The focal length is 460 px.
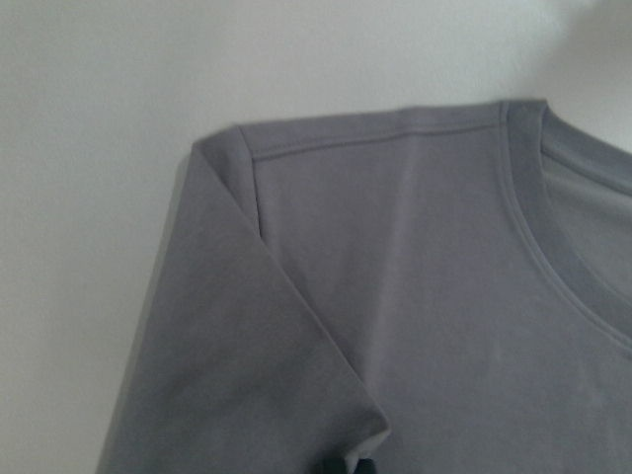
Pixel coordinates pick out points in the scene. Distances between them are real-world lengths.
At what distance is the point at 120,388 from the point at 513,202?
0.640 ft

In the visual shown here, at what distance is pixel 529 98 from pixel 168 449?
240mm

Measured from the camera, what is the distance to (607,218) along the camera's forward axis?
0.233 m

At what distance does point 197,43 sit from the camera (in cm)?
22.2

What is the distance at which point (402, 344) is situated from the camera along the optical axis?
200 mm

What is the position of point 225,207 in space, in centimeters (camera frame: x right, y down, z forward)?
(-4.0, -1.4, 20.1)

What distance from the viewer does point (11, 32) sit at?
0.209m

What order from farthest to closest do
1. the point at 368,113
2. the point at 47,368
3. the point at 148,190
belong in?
the point at 368,113 > the point at 148,190 > the point at 47,368

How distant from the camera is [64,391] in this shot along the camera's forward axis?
17.7 cm

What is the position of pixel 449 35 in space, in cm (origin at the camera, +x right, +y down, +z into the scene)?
(7.1, -10.9, 24.5)

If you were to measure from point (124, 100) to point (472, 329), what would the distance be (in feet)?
0.620

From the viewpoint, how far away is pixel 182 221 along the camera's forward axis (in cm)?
19.8

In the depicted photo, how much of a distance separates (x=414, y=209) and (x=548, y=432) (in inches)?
4.50

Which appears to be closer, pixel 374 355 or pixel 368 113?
pixel 374 355

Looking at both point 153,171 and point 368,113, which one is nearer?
point 153,171

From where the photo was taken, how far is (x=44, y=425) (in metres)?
0.173

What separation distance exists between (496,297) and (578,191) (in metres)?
0.075

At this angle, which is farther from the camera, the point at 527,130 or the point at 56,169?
the point at 527,130

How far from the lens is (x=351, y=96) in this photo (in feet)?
0.746

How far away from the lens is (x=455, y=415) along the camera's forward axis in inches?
7.72

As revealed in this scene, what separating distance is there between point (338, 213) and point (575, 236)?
12.0cm

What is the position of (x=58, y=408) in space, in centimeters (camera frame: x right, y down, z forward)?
(-9.9, 6.5, 17.5)

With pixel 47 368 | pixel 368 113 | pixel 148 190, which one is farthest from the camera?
pixel 368 113
